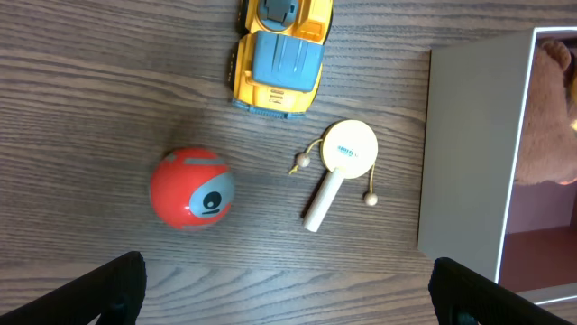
The camera is staying still. Which way should the red ball move so it's centred from side to side in the photo?
A. right
B. left
Answer:
A.
Which side of the red ball is the pale yellow disc toy on in the image, left or right?
A. left
B. right
Answer:
B.
Would the fingertips overshoot the red ball if the gripper advanced 55 millimetres?
A. No
B. Yes
Answer:
A.
